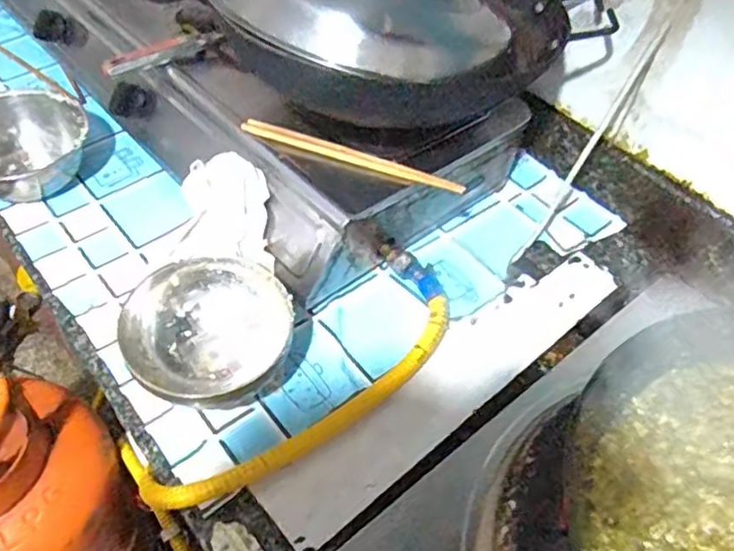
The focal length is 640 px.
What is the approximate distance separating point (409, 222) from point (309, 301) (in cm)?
14.1

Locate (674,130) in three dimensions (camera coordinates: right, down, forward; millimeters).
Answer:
(323, -153, 691)

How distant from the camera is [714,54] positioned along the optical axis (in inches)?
24.59

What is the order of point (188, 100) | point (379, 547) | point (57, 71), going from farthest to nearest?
1. point (57, 71)
2. point (188, 100)
3. point (379, 547)

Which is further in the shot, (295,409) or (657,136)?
(657,136)

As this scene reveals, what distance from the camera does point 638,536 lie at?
438mm

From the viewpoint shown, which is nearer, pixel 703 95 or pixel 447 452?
pixel 447 452

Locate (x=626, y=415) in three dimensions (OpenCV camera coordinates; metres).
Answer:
(0.197, 0.107, 0.498)

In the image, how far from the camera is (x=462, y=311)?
0.673 metres

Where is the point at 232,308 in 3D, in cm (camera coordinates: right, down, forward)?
(-12.8, 3.2, 60.4)

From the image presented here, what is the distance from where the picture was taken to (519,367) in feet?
2.104

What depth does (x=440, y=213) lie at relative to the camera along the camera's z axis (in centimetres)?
72.7

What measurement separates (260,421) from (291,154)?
0.265 meters

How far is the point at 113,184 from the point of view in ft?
2.529

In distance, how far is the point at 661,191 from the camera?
28.99 inches

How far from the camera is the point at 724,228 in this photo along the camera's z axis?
0.693 m

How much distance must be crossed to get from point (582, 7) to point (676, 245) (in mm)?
282

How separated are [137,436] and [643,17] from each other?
2.097ft

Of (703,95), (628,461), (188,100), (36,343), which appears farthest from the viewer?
(36,343)

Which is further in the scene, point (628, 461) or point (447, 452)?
point (447, 452)

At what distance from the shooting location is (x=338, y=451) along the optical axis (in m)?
0.556

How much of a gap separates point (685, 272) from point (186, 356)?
0.550 metres

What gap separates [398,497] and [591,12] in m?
0.535
